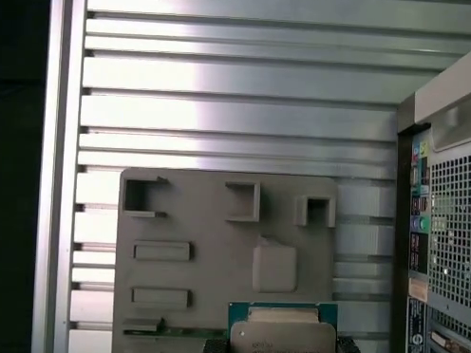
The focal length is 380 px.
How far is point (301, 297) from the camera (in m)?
0.38
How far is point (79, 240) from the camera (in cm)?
38.1
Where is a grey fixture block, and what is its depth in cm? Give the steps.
Location: (208, 240)
Edges: (116, 271), (330, 283)
Size in the image = √((330 - 116)² + (283 - 271)²) = 214 px
Real size ≈ 21.5 cm
Depth = focal length × real size / size in the image = 380 × 21.5 / 214 = 38.2 cm
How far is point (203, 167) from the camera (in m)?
0.39
